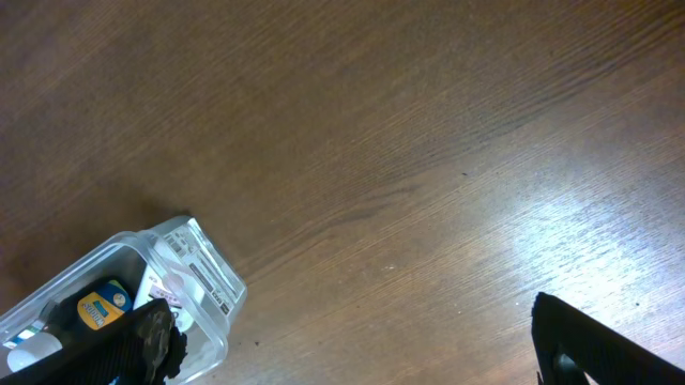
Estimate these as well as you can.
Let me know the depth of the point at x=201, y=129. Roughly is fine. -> 13 inches.
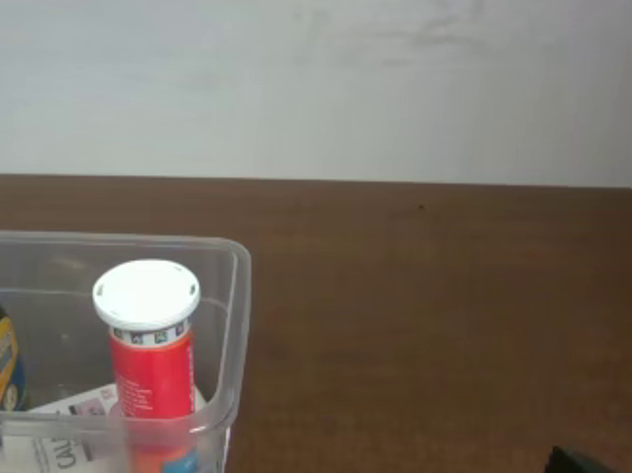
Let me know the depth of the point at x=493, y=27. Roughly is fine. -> 23 inches.
